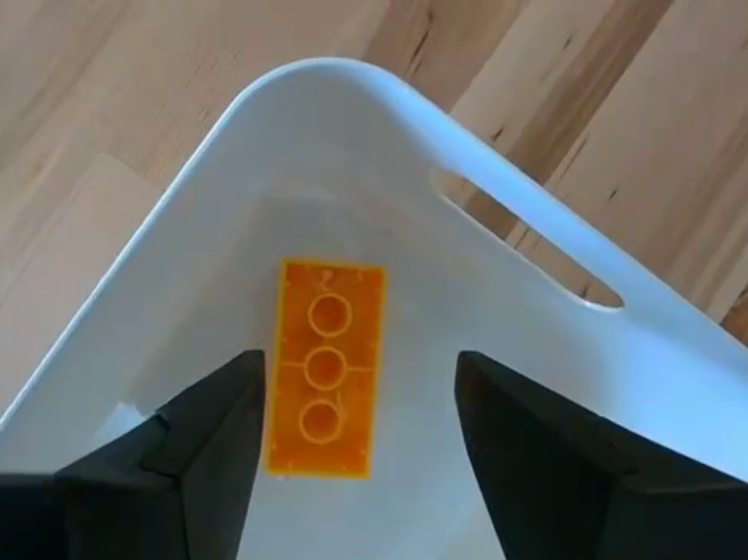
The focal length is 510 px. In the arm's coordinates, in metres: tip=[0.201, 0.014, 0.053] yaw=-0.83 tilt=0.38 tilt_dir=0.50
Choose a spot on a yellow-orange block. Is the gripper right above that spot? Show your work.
Yellow-orange block: at (325, 366)
Going straight down, the gripper lands at: (347, 358)
Offset right in the image ≈ -0.006 m
Offset up in the image ≈ -0.002 m
Image right, in the arm's axes = (cos(yaw), sin(yaw)) = (cos(-0.83), sin(-0.83)) = (0.675, -0.738)
Image up, in the arm's axes = (-sin(yaw), cos(yaw)) = (0.738, 0.675)
Move = offset right × image right + offset up × image up = -0.006 × (0.675, -0.738) + (-0.002) × (0.738, 0.675) = (-0.006, 0.003) m
Target = tip + move = (0.201, 0.014) + (-0.006, 0.003) = (0.195, 0.017) m
Length of the move = √((-0.006)² + 0.003²) = 0.007 m
Lined up (within 0.02 m)? 0.007 < 0.02, so yes
